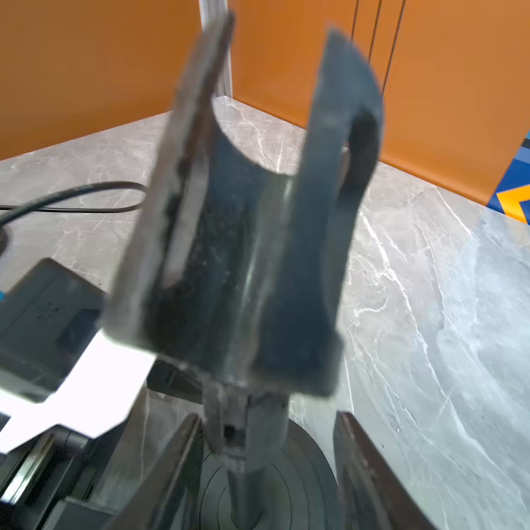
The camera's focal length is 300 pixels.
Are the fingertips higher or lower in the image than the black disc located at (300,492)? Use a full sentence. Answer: The fingertips are higher in the image.
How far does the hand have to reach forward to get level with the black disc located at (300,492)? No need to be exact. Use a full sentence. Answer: Counting only the direction the gripper points, the black disc located at (300,492) is ahead of the jaw tips by 4cm.
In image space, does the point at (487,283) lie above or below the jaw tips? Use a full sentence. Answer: In the photo, the point at (487,283) is above the jaw tips.
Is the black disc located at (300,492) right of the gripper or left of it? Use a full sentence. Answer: Relative to the gripper, the black disc located at (300,492) is on the right.
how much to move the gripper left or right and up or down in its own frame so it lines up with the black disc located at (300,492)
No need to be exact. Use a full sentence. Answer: To center the black disc located at (300,492) on the tool axis, the gripper moves 2cm to the right and 11cm down.
